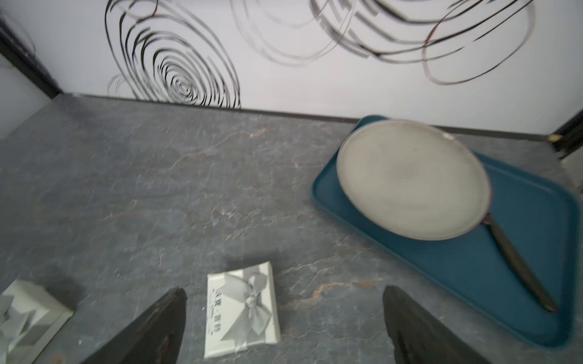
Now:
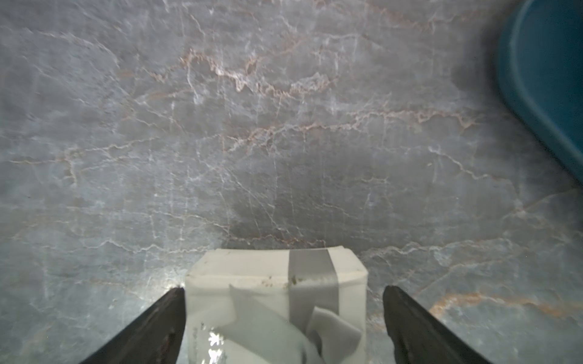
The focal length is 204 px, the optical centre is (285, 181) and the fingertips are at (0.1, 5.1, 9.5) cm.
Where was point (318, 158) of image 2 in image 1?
[259, 236]
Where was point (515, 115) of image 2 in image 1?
[325, 211]
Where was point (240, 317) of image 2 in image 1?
[226, 283]
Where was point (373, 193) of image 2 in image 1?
[281, 246]
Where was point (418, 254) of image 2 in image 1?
[303, 268]
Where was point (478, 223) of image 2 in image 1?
[324, 251]
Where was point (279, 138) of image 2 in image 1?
[244, 232]
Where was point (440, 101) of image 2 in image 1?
[301, 210]
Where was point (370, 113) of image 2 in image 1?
[276, 218]
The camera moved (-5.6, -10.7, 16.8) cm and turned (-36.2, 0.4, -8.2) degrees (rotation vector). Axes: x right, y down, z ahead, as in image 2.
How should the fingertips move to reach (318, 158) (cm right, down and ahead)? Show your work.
In image 1: (259, 236)
Lens distortion: small
Corrected for the turn = (259, 236) rotated by (36.2, -0.4, 8.2) degrees = (258, 98)
Disparity in x = 258 - 318 = -60 px
Pixels from centre = 258 - 285 = -27 px
Depth = (focal length * move right - pixels from centre * move ahead) / disparity = (204 * (-5.6) - (-27) * 16.8) / (-60) = (-1142.4 - (-453.6)) / (-60) = -688.8 / (-60) = 11.5 cm
Right of the camera = (x - centre x) * depth / focal length = (318 - 285) * 11.5 / 204 = 1.9 cm
Down from the camera = (y - centre y) * depth / focal length = (158 - 181) * 11.5 / 204 = -1.3 cm
Offset = (right, down, depth) - fingertips = (1.9, -1.3, 11.5) - (0.1, 5.1, 9.5) = (1.8, -6.4, 2.0) cm
Would closing now pinch that exact spot? no
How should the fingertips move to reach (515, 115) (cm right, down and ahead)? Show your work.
In image 1: (325, 211)
Lens distortion: small
Corrected for the turn = (325, 211) rotated by (36.2, -0.4, 8.2) degrees = (333, 80)
Disparity in x = 333 - 515 = -182 px
Pixels from centre = 333 - 285 = 48 px
Depth = (focal length * move right - pixels from centre * move ahead) / disparity = (204 * (-5.6) - 48 * 16.8) / (-182) = (-1142.4 - 806.4) / (-182) = -1948.8 / (-182) = 10.7 cm
Right of the camera: about 12.1 cm
Down from the camera: about -3.2 cm
Offset = (right, down, depth) - fingertips = (12.1, -3.2, 10.7) - (0.1, 5.1, 9.5) = (12.0, -8.3, 1.2) cm
Would closing now pinch that exact spot? no
